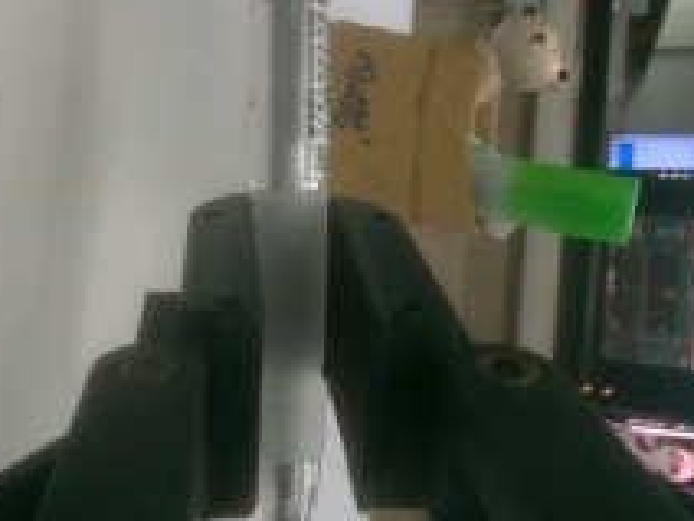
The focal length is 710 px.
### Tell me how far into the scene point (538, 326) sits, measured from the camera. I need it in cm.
157.1 centimetres, roughly.

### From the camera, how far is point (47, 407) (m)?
It's about 0.163 metres away.

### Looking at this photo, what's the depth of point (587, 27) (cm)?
128.4 centimetres or so.

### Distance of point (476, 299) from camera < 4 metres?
yes

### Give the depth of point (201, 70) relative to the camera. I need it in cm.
21.9 centimetres or so.

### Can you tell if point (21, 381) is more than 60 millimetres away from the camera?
yes

